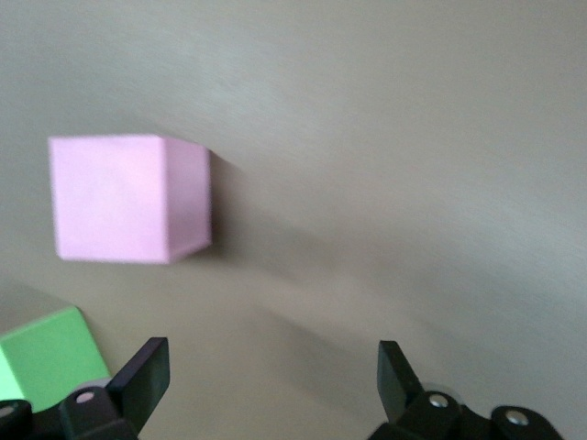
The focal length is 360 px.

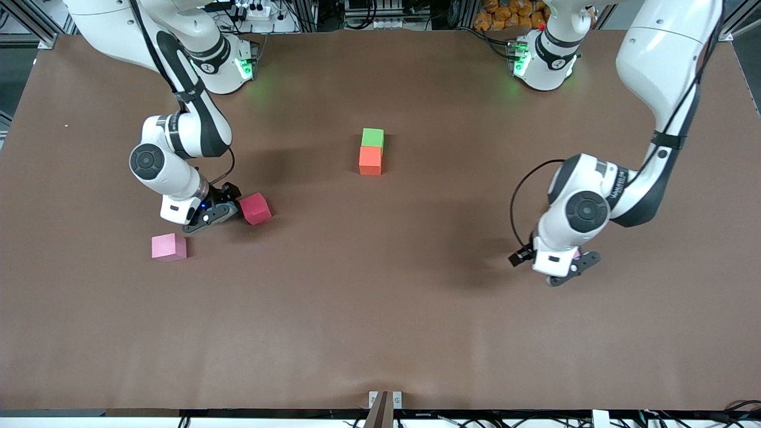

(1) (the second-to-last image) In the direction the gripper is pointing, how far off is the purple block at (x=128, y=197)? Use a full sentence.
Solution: The along-axis distance from the fingertips to the purple block at (x=128, y=197) works out to 1.4 centimeters.
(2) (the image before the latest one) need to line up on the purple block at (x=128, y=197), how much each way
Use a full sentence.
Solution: To aim the arm at the purple block at (x=128, y=197), jog it 7.1 centimeters to the left and 7.4 centimeters up.
